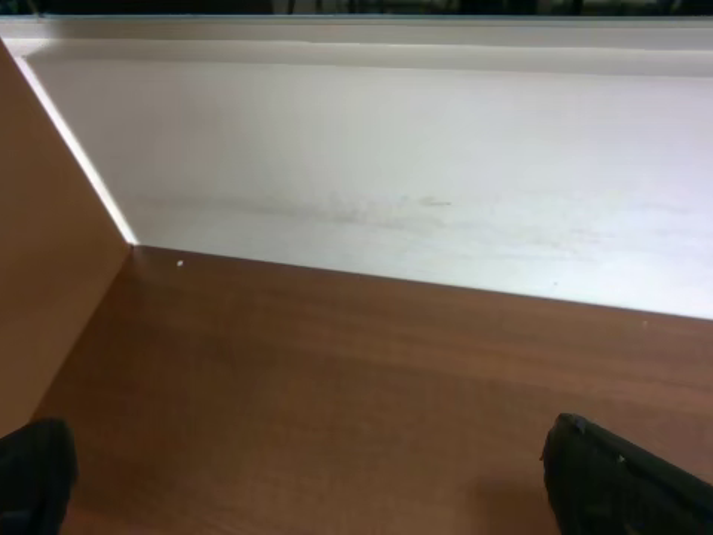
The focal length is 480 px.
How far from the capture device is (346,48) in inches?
20.36

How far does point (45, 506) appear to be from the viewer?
82mm

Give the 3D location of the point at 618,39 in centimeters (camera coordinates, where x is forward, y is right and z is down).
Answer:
(46.9, 24.3, -21.3)

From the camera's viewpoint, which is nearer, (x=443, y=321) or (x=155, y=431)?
(x=155, y=431)

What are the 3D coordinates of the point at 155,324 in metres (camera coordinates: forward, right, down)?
(0.750, -0.324, 0.092)

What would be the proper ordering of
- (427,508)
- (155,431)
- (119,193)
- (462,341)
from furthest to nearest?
(119,193) > (462,341) > (155,431) > (427,508)

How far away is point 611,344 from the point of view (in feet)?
2.314

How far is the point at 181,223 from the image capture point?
797 mm

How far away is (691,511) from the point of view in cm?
6.4

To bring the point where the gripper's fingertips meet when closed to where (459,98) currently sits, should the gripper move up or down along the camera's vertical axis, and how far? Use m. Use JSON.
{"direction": "up", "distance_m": 0.216}

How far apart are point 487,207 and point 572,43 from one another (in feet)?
0.719

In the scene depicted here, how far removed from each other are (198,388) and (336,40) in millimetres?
493

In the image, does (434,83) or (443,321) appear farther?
(443,321)

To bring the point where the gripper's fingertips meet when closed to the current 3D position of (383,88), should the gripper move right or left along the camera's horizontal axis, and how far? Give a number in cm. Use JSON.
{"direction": "right", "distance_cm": 3.9}

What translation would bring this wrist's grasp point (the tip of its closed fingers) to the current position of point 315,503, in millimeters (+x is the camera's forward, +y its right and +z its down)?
(485, -41, 252)

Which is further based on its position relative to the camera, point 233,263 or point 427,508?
point 233,263

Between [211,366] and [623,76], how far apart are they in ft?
2.015

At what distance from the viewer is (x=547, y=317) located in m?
0.737

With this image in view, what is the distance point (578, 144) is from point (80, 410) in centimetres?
73.2

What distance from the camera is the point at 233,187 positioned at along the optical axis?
2.327 ft

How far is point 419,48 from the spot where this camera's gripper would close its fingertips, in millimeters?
488

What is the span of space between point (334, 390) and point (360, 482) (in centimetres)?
12.7

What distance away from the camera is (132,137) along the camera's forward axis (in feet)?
2.200

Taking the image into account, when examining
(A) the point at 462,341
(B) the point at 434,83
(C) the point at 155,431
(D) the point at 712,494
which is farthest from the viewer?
(A) the point at 462,341

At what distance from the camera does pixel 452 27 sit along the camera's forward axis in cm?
50.2

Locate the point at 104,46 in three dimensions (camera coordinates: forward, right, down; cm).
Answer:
(56.3, -30.9, -27.1)

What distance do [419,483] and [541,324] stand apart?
0.297m
